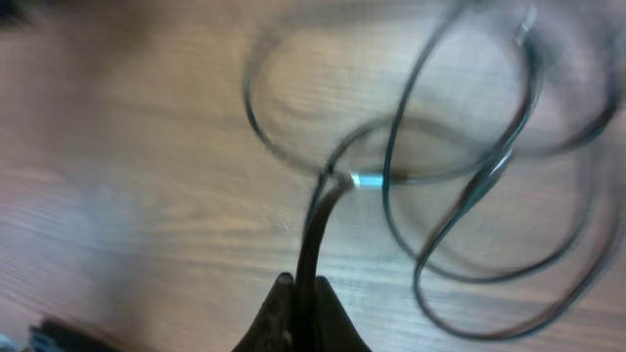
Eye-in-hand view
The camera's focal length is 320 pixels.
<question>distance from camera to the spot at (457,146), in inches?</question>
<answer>9.0</answer>
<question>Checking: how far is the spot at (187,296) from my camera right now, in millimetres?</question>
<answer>333</answer>
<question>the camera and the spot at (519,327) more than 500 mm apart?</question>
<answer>No.</answer>
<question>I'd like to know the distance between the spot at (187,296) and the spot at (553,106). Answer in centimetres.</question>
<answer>36.1</answer>
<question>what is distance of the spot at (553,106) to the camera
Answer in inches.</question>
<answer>8.1</answer>
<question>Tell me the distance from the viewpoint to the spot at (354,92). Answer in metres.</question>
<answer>0.244</answer>
